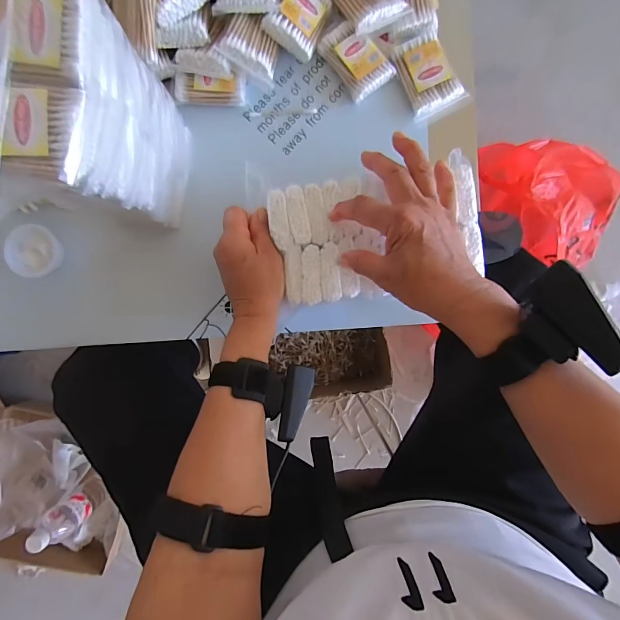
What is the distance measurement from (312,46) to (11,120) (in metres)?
0.30

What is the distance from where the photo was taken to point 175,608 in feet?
0.70

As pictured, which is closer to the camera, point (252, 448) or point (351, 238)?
point (252, 448)

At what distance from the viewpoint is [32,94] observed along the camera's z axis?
21.9cm

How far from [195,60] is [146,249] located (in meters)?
0.21

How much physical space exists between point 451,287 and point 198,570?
25.5cm

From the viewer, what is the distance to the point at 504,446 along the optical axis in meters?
0.36

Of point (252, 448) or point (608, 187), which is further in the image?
point (608, 187)

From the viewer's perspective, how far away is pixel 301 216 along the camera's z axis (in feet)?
1.14

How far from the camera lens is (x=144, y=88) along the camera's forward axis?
0.949ft

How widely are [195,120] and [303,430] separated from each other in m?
0.68

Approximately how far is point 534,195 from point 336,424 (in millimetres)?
609

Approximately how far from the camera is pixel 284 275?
350 mm

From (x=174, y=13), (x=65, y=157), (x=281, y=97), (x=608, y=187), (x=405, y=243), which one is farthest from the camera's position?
(x=608, y=187)

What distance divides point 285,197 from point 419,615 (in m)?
0.31

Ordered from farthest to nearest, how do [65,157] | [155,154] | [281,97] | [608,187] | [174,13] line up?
[608,187]
[281,97]
[174,13]
[155,154]
[65,157]

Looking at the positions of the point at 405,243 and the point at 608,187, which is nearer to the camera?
the point at 405,243

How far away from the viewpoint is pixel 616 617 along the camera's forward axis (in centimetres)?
17.5

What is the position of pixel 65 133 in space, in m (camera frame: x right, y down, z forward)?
(-0.145, -0.105, 0.220)

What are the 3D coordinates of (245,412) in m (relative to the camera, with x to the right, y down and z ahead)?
(-0.053, 0.083, 0.302)

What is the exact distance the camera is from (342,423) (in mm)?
876

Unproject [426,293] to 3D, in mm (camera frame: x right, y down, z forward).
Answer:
(87, -12, 279)

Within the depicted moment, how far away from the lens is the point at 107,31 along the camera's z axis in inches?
9.34
